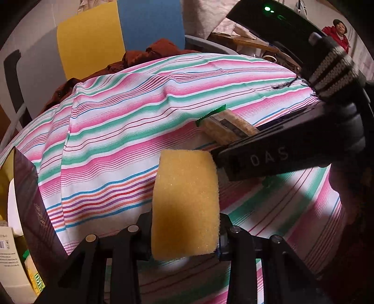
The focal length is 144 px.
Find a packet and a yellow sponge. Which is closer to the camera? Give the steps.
Packet: pixel (228, 126), depth ≈ 15.3 cm
Yellow sponge: pixel (184, 203), depth ≈ 7.0 cm
Compare the depths: 7.0 < 15.3
Closer to the camera: yellow sponge
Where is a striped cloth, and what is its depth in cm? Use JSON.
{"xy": [117, 131], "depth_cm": 17.5}
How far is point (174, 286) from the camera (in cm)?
8.3
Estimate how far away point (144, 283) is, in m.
0.08
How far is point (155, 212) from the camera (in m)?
0.07
